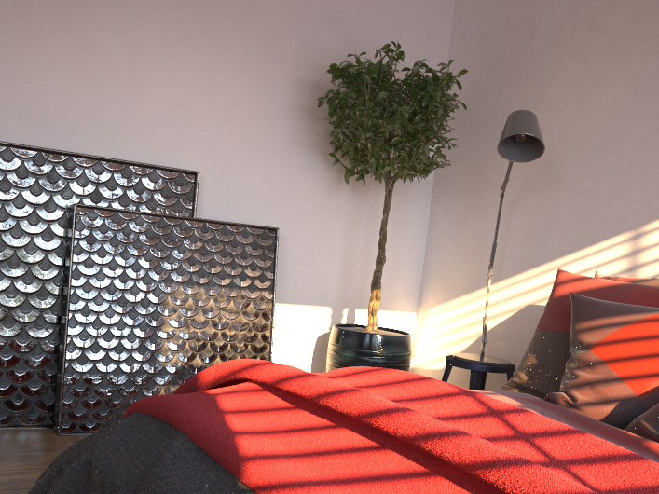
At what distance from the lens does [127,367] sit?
377 cm

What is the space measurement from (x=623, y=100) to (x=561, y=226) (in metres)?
0.65

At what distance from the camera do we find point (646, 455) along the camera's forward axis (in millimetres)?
2119

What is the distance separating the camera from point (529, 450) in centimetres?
169

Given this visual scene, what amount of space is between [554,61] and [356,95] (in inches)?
39.6

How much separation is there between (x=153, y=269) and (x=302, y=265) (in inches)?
36.1

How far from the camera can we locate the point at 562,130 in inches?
159

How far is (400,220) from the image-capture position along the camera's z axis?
4796 mm

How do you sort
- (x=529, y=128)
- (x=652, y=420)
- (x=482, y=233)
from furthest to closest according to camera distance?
1. (x=482, y=233)
2. (x=529, y=128)
3. (x=652, y=420)

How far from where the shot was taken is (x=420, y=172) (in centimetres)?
414

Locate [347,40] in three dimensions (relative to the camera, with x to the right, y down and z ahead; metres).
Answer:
(0.10, -1.12, 4.54)

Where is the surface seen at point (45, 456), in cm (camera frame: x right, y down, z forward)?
(-113, 83, 326)

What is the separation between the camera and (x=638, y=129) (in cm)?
366

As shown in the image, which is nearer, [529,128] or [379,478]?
[379,478]

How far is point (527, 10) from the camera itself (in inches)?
171

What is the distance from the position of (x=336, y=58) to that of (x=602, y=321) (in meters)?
2.34

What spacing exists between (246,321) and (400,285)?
1114 mm

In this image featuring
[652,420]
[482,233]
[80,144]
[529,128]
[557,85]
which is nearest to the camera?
[652,420]

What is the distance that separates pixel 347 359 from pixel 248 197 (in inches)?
38.7

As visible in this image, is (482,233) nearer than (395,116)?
No

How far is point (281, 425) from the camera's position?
1938 millimetres

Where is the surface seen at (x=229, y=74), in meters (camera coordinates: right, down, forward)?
(-0.50, -0.87, 4.21)

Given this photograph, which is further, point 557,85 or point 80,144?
point 557,85
